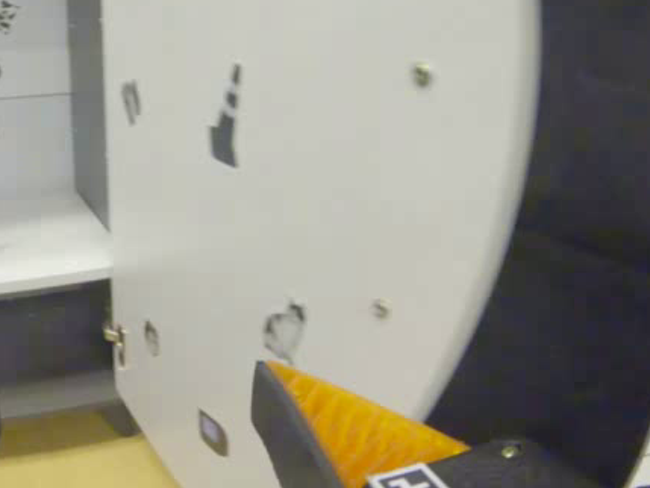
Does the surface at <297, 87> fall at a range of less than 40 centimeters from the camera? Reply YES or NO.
YES

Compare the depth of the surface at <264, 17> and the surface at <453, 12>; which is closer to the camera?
The surface at <453, 12>

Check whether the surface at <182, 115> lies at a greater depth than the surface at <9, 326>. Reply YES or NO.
NO

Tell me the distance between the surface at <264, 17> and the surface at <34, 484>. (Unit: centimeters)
63 centimeters

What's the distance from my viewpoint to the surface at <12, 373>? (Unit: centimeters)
51 centimeters

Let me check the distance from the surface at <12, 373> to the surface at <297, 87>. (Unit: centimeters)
54 centimeters

